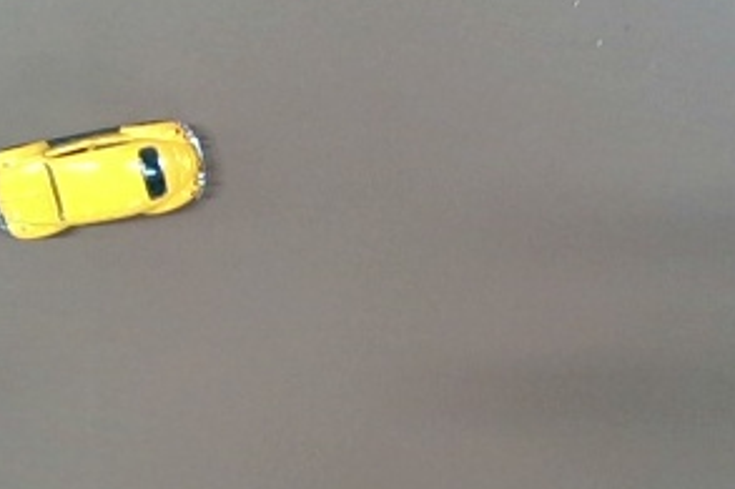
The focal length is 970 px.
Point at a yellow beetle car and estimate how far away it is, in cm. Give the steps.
Pixel: (48, 186)
Opposite edges: (87, 133), (105, 222)
Apparent size = sqrt((105 - 87)^2 + (222 - 133)^2) = 91 px
True size: about 4.6 cm
Distance = focal length * true size / apparent size = 970 * 4.6 / 91 = 49.0 cm
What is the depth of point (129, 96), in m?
0.500
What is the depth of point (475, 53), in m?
0.499
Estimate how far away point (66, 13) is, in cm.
48.7
